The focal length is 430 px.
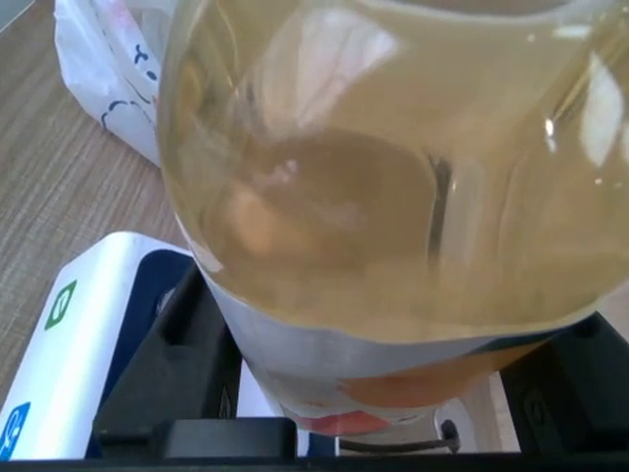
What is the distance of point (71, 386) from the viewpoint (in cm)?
12.8

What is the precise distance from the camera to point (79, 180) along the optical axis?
8.54 inches

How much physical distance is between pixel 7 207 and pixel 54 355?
0.273ft

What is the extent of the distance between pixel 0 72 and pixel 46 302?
0.397 feet

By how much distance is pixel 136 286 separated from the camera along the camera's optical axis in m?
0.154

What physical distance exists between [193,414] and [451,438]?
32.9cm

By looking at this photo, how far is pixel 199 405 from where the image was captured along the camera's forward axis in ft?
0.225

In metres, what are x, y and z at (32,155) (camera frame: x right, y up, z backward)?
(-0.135, 0.039, -0.205)

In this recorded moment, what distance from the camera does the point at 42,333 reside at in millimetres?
161

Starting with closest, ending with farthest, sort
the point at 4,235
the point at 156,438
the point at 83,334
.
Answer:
the point at 156,438 < the point at 83,334 < the point at 4,235

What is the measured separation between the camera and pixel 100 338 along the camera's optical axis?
0.452ft

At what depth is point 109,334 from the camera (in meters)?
0.140

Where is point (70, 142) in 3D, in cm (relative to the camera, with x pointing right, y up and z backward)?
(-12.7, 4.9, -22.2)

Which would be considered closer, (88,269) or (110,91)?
(88,269)

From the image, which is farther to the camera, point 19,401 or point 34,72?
point 34,72

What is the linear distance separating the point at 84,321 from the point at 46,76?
0.155 metres

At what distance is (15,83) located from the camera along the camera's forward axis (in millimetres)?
213

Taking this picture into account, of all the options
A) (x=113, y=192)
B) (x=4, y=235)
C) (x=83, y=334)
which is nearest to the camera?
(x=83, y=334)

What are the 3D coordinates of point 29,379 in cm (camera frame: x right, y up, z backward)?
(-9.8, -4.9, -14.7)

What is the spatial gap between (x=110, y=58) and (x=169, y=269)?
0.400 ft

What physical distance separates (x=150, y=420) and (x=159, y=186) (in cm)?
20.4

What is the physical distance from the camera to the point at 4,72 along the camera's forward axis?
21.1 cm

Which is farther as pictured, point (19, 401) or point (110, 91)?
point (110, 91)
